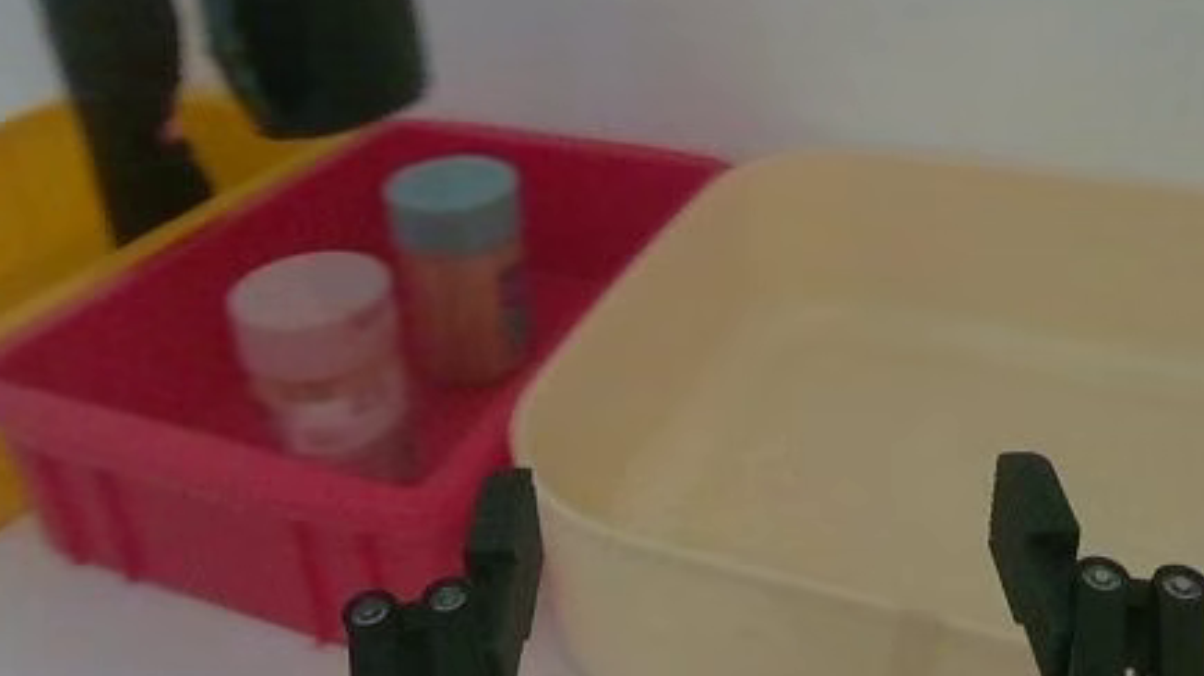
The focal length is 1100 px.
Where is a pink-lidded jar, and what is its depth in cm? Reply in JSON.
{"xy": [311, 317], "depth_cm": 33.3}
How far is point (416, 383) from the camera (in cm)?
44.3
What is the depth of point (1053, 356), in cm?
45.4
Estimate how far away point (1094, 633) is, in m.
0.140
